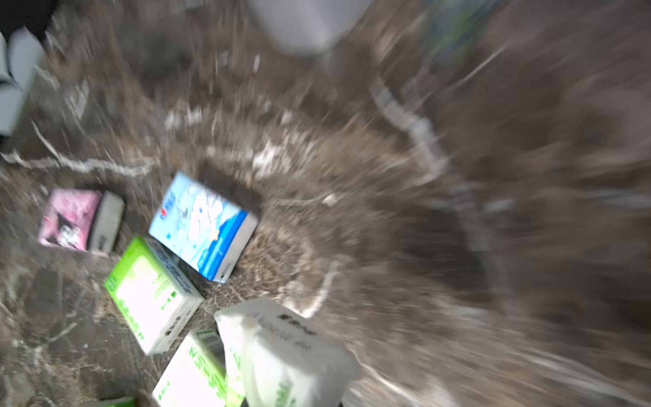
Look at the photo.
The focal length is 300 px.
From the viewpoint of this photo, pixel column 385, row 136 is 221mm away.
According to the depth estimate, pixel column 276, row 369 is 79mm from the camera.
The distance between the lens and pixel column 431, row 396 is 174mm.
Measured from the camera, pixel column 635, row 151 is 183mm away.
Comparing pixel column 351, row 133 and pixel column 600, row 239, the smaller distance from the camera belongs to pixel column 600, row 239.
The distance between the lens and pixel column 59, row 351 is 252mm.
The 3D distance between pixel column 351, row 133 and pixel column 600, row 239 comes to 151mm.
